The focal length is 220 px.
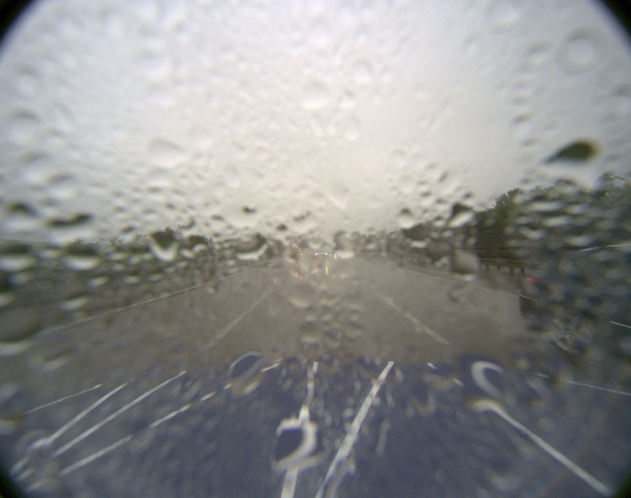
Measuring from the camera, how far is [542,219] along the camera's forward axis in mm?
29288

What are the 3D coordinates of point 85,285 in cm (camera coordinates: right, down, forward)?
(-962, 142, 923)

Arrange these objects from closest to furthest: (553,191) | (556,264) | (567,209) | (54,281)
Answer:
(556,264), (54,281), (567,209), (553,191)

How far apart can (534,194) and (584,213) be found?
231 inches

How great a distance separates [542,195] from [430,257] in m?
28.4

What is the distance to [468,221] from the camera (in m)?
46.4

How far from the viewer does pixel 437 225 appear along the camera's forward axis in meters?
59.5

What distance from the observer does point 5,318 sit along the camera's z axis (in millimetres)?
6459

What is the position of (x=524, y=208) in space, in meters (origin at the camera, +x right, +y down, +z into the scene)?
(30.51, -6.23, 32.47)

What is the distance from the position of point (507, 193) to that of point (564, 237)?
1234 cm

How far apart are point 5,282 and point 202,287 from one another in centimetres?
573

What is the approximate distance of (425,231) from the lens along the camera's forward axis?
61.2 meters

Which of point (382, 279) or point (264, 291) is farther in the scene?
point (382, 279)

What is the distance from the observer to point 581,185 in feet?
86.9

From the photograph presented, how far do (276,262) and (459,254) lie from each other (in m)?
20.8

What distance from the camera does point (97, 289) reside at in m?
9.59

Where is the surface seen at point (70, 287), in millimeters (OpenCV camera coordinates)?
(-9643, 1422, 8690)

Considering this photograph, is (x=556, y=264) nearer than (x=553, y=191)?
Yes

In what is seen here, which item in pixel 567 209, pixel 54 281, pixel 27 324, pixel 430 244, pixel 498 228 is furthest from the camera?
pixel 430 244

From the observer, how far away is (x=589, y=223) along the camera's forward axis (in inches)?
902

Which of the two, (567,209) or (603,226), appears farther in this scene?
(567,209)

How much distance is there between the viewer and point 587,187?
1014 inches

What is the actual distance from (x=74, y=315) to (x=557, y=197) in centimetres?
4673
